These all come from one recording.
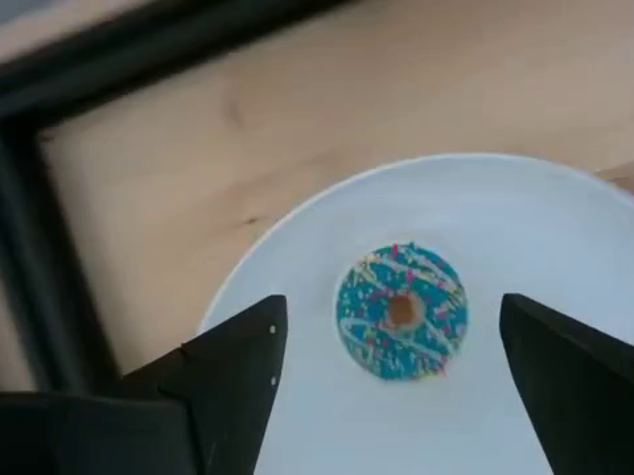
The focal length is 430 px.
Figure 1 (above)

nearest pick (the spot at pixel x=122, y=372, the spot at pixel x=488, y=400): the spot at pixel x=488, y=400
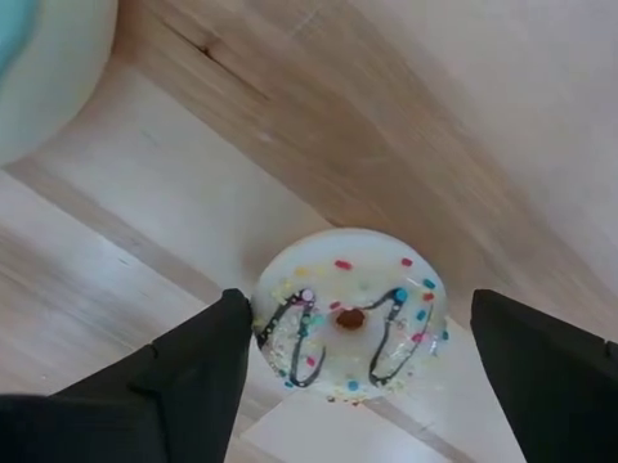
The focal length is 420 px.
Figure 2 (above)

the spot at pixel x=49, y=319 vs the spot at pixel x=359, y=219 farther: the spot at pixel x=49, y=319
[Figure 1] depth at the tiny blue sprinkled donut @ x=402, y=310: 140 millimetres
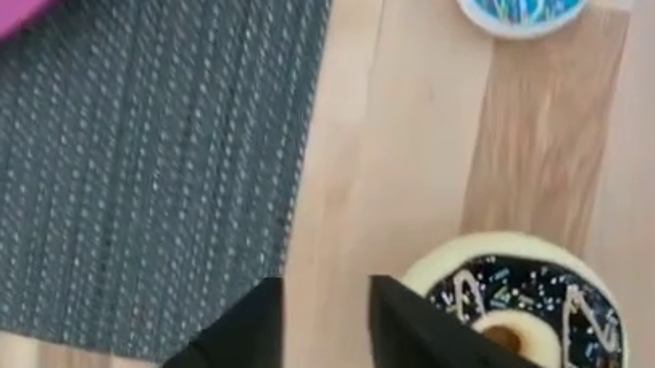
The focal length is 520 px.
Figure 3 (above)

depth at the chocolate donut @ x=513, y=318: 176 millimetres
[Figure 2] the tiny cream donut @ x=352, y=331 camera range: 105 millimetres
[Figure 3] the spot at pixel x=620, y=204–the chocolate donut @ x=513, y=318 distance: 65 millimetres
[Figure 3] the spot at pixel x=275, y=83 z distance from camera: 208 millimetres
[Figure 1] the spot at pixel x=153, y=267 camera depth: 176 millimetres
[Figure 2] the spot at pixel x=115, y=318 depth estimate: 126 millimetres
